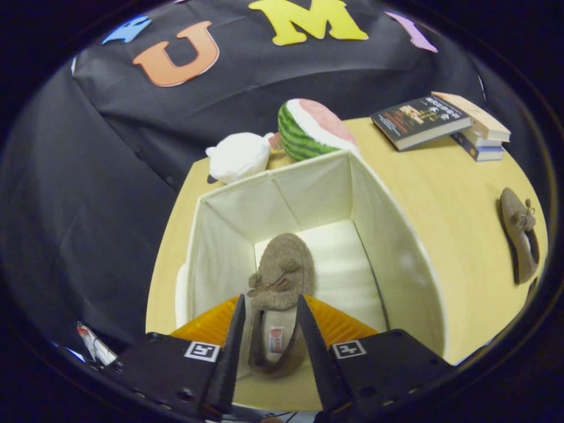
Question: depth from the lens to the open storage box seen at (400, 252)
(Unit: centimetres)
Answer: 13.7 cm

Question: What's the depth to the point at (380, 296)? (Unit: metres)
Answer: 0.205 m

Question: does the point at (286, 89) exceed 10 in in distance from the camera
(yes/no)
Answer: yes

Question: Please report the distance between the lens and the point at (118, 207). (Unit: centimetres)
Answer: 55.6 cm

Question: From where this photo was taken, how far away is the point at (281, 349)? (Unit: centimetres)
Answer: 18.6 cm

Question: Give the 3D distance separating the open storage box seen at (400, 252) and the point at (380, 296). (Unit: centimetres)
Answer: 11.7 cm

